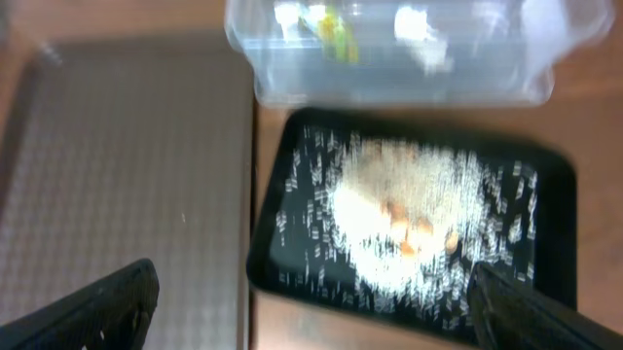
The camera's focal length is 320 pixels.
The black tray at x=282, y=233 is roughly 19.7 cm across.
The span of the black tray at x=282, y=233 along its longest direction is 28.3 cm.
In this photo, of the snack wrapper at x=331, y=23 and the black tray at x=282, y=233, the more distant one is the snack wrapper.
